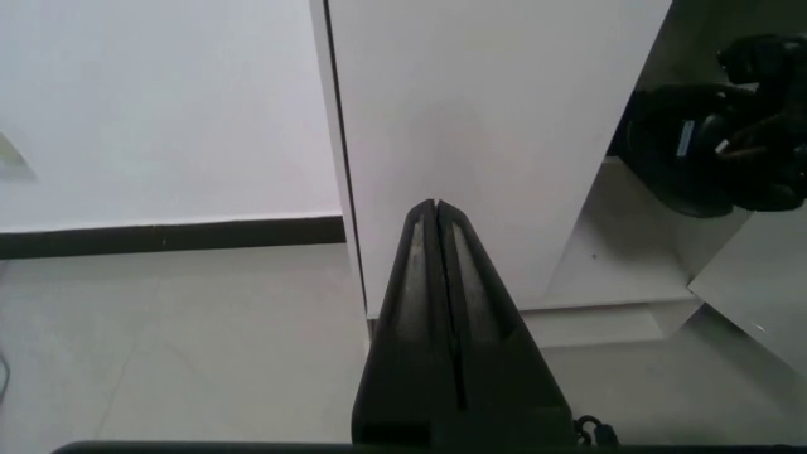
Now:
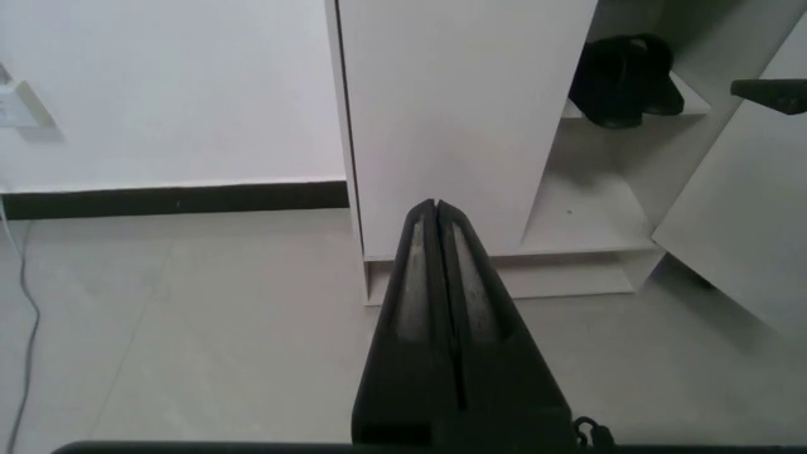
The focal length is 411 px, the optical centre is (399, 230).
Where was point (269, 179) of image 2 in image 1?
[262, 215]
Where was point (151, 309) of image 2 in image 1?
[133, 364]
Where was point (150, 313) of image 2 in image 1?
[131, 368]
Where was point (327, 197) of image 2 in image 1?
[325, 232]
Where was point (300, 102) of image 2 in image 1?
[294, 135]
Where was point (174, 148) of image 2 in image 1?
[156, 184]
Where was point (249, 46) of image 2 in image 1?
[234, 75]
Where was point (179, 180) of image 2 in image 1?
[164, 217]
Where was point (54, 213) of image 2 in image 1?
[30, 252]
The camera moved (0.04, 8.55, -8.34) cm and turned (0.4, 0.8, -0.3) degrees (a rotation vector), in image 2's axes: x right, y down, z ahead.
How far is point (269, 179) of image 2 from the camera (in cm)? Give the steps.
In image 1: (262, 215)
Lens distortion: small
With the camera's turn undone = (262, 215) rotated by (-0.4, -0.8, 0.3) degrees = (256, 217)
Shift in y = 217 - 179 = 38 px
Pixels from centre = 217 - 230 = -13 px
Depth = (focal length × move down - pixels from centre × move ahead) / shift = (411 × 8.55 - (-13) × (-8.34)) / 38 = (3514.05 - 108.42) / 38 = 3405.63 / 38 = 89.6 cm
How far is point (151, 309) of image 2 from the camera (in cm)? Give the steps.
In image 1: (133, 364)
Lens distortion: small
With the camera's turn undone = (133, 364) rotated by (-0.4, -0.8, 0.3) degrees = (123, 367)
Shift in y = 367 - 309 = 58 px
Pixels from centre = 367 - 230 = 137 px
Depth = (focal length × move down - pixels from centre × move ahead) / shift = (411 × 8.55 - 137 × (-8.34)) / 58 = (3514.05 - (-1142.58)) / 58 = 4656.63 / 58 = 80.3 cm
